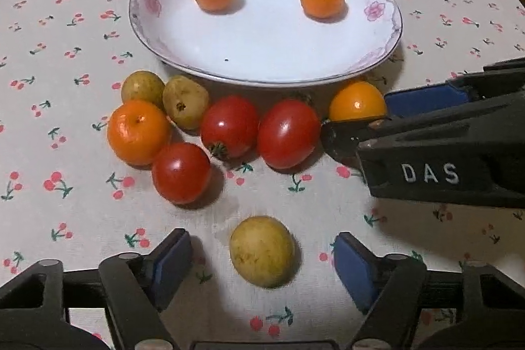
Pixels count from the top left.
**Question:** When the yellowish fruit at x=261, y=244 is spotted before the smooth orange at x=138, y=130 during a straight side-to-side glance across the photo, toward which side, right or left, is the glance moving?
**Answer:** left

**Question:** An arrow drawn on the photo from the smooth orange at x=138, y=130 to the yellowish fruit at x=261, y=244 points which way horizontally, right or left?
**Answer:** right

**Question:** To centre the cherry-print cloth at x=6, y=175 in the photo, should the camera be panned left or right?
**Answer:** left

